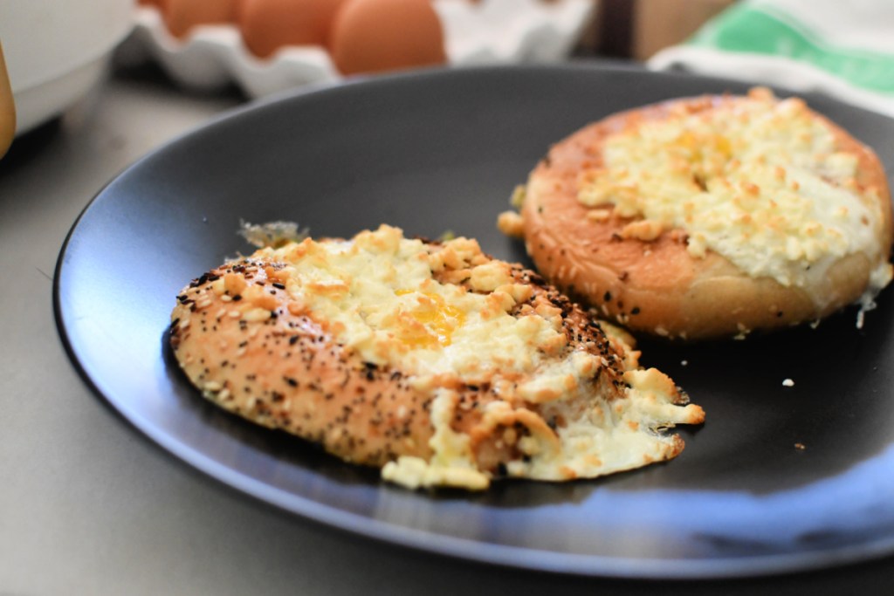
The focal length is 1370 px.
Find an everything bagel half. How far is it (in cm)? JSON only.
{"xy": [424, 362], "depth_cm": 28.9}
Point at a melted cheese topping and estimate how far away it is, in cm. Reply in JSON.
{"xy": [477, 351], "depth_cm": 29.4}
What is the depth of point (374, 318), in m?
0.300
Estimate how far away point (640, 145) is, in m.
0.378
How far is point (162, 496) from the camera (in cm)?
29.3
